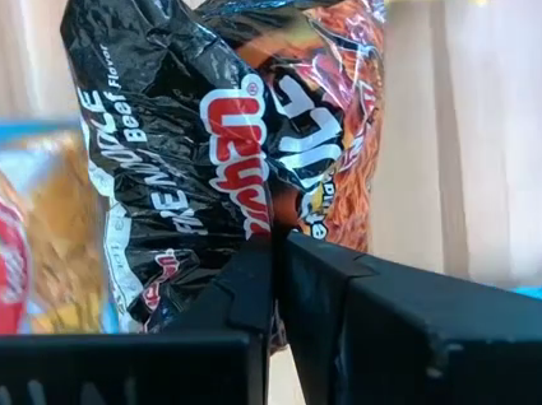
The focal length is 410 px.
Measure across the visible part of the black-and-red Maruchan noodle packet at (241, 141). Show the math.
True span ≈ 7.7 cm
Endpoints: (85, 137), (369, 146)
Span in the image = √((369 − 85)² + (146 − 137)²) = 284 px
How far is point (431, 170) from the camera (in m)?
0.238
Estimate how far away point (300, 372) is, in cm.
8.4
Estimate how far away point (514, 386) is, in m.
0.035
